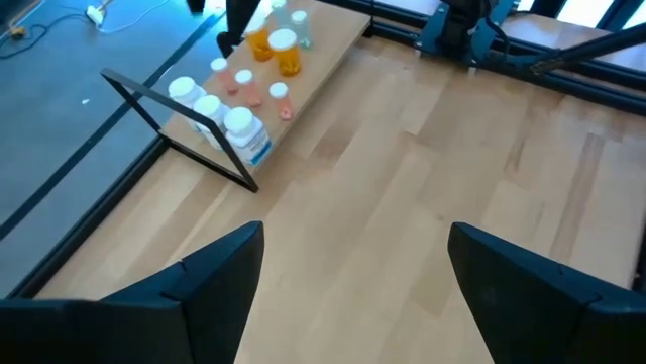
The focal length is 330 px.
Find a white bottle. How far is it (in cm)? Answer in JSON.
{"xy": [247, 137], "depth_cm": 44.9}
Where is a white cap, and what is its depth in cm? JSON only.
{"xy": [284, 35], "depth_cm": 52.8}
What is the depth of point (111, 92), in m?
1.918
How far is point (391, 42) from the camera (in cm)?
65.4
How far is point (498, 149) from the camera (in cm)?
51.9
